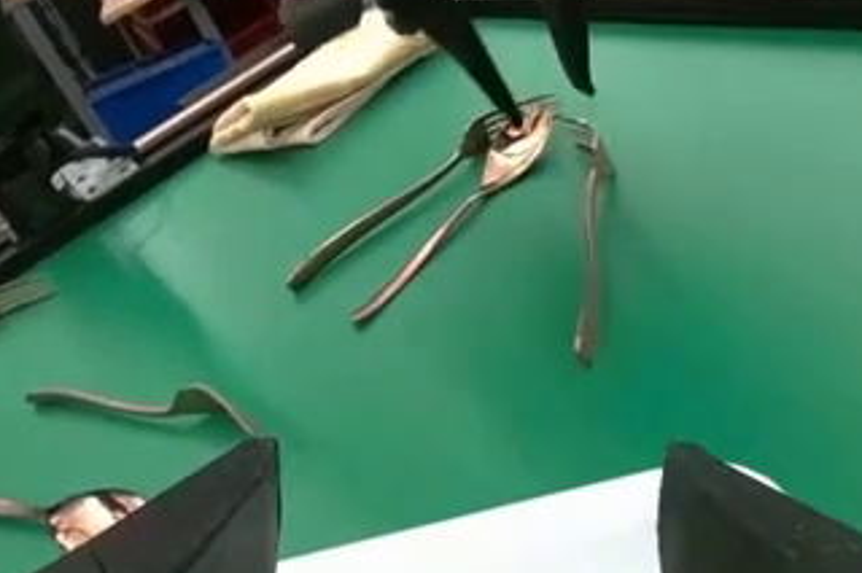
Q: In a mirror-image copy of this photo, is the thin copper handle at (367, 313) to the right or left of the utensil at (518, 143)?
A: Right.
Q: If the utensil at (518, 143) were in the middle of the frame, which direction, left or right, would the camera turn to put the thin copper handle at (367, 313) there instead?
A: Left.
